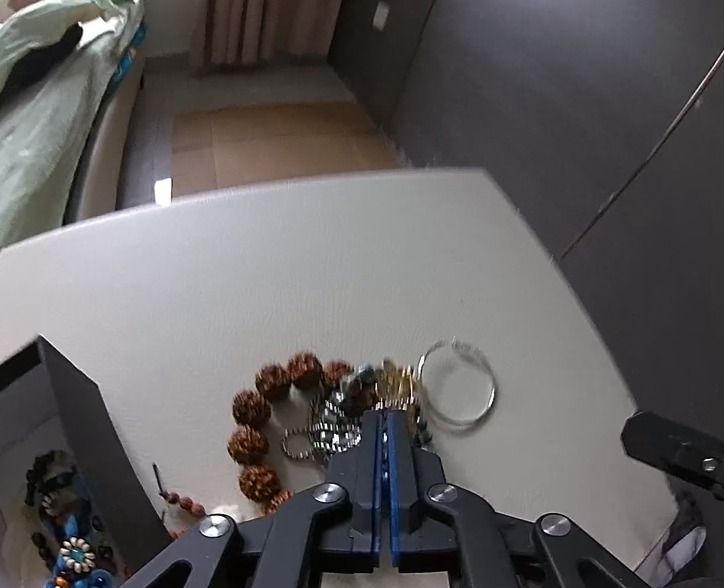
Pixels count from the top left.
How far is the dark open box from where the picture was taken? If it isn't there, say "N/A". 0.098m.
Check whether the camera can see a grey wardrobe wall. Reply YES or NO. YES.
